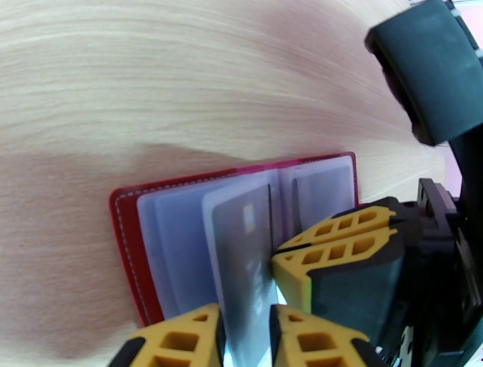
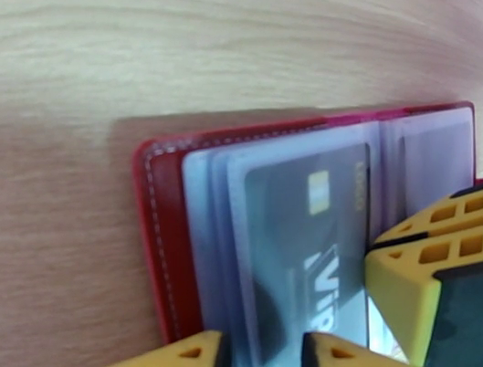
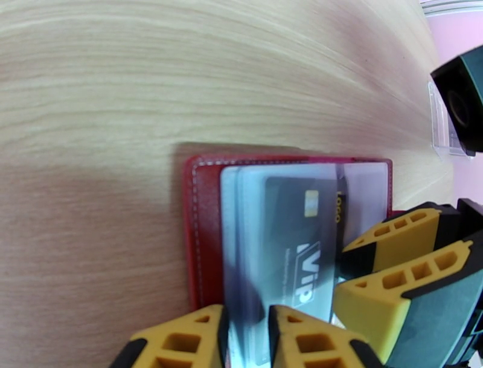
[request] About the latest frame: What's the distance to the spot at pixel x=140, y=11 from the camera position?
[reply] 69 mm
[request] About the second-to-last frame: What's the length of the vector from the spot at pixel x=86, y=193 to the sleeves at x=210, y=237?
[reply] 30 mm
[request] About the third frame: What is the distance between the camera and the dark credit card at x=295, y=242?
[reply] 104 mm
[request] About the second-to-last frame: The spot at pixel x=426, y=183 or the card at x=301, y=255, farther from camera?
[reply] the spot at pixel x=426, y=183
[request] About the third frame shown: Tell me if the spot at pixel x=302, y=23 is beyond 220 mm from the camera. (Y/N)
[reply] N
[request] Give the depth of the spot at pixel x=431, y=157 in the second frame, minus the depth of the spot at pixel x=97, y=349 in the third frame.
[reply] 69 mm
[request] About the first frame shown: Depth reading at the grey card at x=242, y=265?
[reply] 104 mm
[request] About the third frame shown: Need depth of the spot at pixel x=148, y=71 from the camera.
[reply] 75 mm
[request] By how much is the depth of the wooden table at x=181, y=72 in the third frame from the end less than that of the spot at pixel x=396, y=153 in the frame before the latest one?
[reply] 21 mm
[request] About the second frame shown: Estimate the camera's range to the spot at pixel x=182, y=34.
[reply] 89 mm
